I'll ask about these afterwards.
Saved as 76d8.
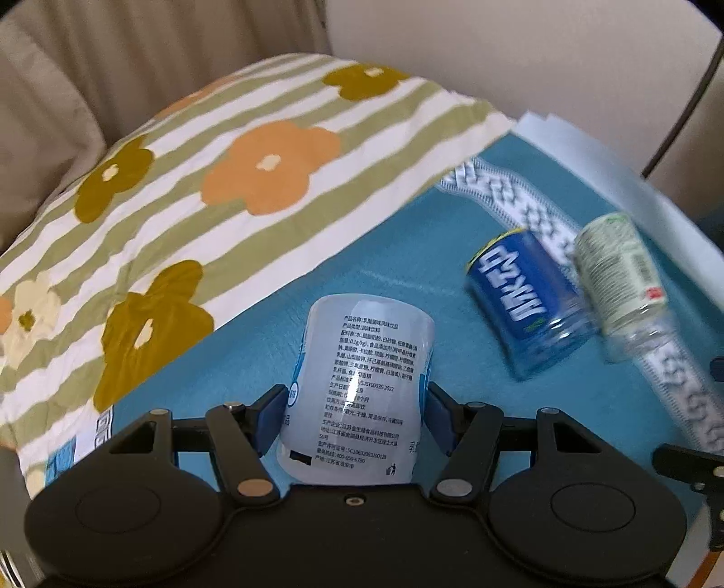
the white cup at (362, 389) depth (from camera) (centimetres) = 12.0
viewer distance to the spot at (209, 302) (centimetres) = 48.9
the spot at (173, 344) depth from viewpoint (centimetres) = 46.0
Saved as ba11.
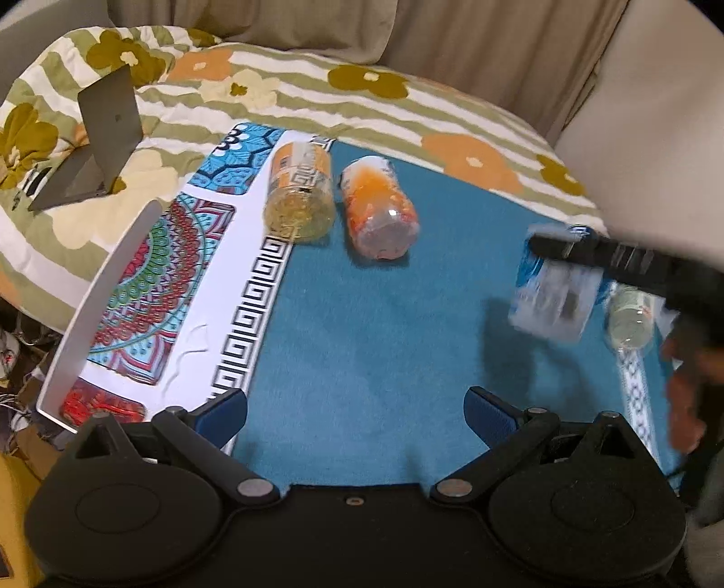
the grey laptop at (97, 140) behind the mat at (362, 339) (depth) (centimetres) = 15.3
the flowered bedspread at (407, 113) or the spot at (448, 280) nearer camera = spot at (448, 280)
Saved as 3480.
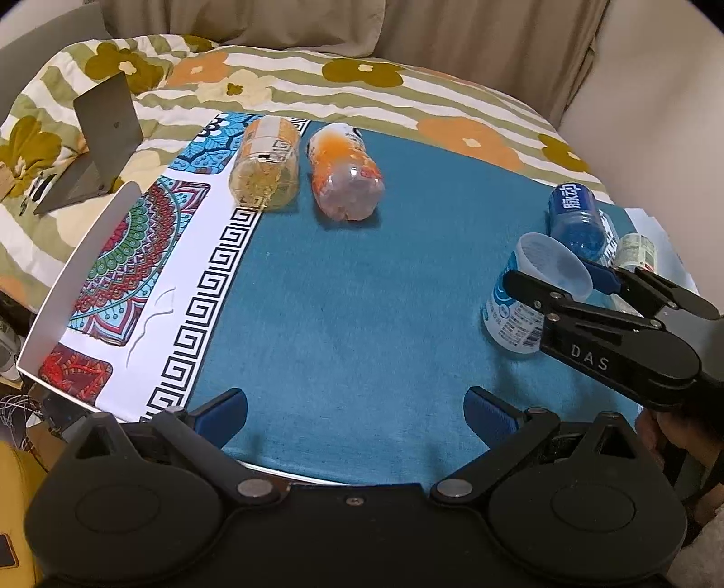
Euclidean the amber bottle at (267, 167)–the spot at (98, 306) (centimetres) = 18.0
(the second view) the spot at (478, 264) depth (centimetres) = 33.6
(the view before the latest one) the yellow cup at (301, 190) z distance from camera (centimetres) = 25.0
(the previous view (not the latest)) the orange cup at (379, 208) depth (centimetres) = 26.2
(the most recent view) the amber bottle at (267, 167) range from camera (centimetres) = 25.3
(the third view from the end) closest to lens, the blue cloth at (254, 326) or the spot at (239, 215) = blue cloth at (254, 326)
